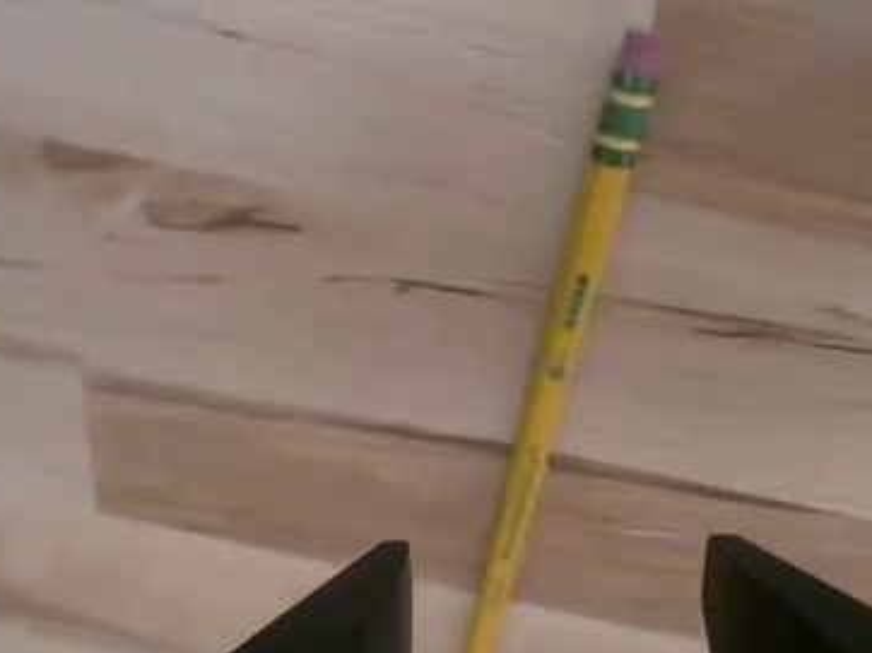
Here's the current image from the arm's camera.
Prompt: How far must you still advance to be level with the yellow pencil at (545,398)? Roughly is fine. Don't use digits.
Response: Five centimetres

